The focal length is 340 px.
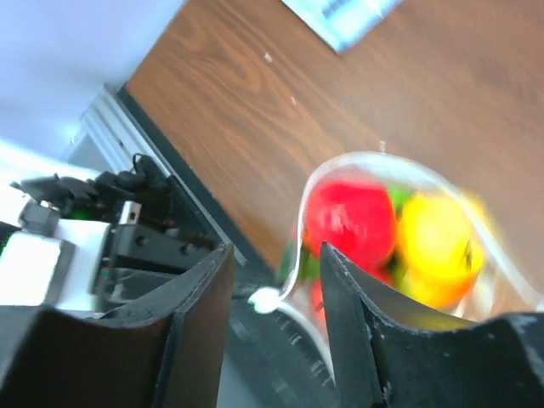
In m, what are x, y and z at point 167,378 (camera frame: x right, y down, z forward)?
(-0.021, 0.032, 0.062)

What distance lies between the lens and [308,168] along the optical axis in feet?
1.563

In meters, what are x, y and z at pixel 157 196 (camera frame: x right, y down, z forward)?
(-0.190, -0.020, 0.523)

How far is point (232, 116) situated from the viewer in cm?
53.8

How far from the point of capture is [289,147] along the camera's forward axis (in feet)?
1.612

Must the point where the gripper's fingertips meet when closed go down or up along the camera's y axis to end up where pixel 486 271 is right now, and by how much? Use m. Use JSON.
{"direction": "down", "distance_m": 0.053}

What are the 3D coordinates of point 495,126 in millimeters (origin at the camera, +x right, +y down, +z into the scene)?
(251, -97, 384)

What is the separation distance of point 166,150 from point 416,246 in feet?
1.467

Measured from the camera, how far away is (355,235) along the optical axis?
0.911ft

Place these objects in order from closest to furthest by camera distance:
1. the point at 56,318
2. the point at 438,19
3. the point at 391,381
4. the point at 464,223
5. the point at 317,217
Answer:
the point at 56,318 → the point at 391,381 → the point at 317,217 → the point at 464,223 → the point at 438,19

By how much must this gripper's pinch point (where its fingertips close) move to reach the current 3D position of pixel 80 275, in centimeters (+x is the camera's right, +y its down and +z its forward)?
(-12.5, 2.4, 6.1)

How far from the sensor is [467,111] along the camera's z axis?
15.65 inches

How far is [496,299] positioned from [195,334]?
0.398 metres

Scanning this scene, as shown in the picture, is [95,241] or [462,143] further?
[462,143]

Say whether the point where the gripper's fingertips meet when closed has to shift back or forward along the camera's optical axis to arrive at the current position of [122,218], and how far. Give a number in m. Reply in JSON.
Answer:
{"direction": "forward", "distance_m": 0.087}

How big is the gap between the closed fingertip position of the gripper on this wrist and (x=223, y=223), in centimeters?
39.0

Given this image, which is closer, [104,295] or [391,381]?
[391,381]

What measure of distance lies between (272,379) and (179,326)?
0.456 m

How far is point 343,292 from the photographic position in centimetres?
9.3

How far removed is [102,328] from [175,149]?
0.575 meters

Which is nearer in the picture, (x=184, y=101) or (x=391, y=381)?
(x=391, y=381)

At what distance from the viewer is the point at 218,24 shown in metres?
0.564

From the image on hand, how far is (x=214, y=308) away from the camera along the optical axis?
105mm

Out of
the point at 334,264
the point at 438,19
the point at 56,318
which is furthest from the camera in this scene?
the point at 438,19

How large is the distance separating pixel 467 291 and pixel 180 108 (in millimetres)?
517

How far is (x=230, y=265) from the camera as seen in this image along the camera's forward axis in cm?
13.9

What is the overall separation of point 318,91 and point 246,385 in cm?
43.9
